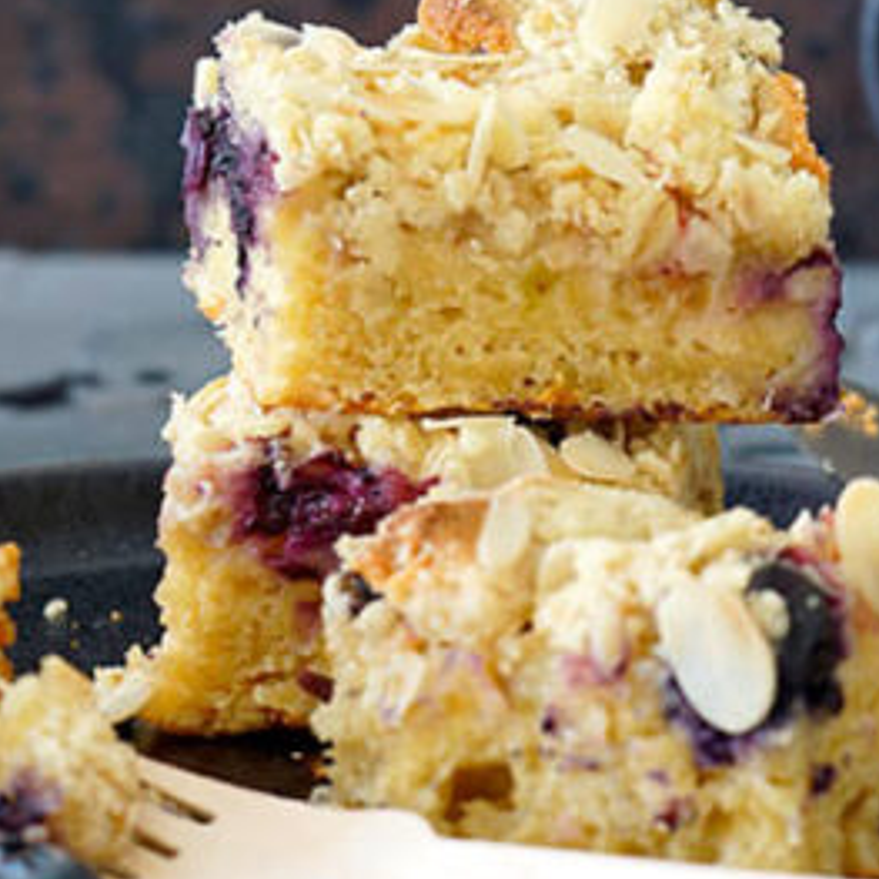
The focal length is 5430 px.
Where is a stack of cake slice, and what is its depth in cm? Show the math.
Position in the image: (533, 432)
Endpoints: (402, 28), (676, 850)
Size in pixels = sqrt((676 - 402)^2 + (850 - 28)^2) = 866 px
Physical size: about 10.6 cm
Depth = focal length * physical size / size in pixels = 5430 * 10.6 / 866 = 66.5 cm
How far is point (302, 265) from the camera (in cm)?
66.2
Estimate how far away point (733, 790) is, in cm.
59.2
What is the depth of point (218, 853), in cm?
60.3
